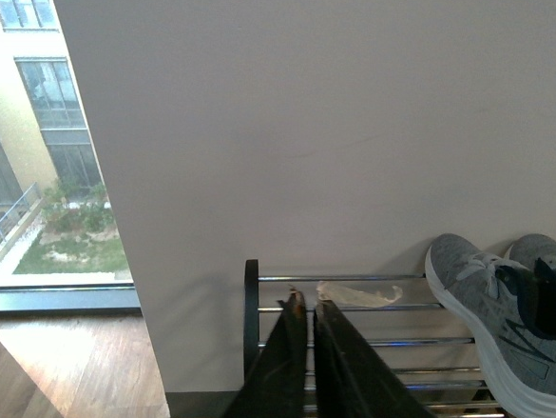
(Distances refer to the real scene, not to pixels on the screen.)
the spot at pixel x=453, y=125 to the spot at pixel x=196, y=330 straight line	0.512 metres
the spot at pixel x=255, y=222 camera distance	0.541 metres
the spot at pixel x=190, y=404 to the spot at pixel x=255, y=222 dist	0.480 metres
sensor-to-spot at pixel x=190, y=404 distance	0.776 metres
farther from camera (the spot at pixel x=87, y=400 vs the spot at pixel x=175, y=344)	The spot at pixel x=87, y=400
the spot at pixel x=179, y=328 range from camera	0.653 metres
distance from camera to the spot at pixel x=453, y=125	0.466 metres
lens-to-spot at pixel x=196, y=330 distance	0.655 metres
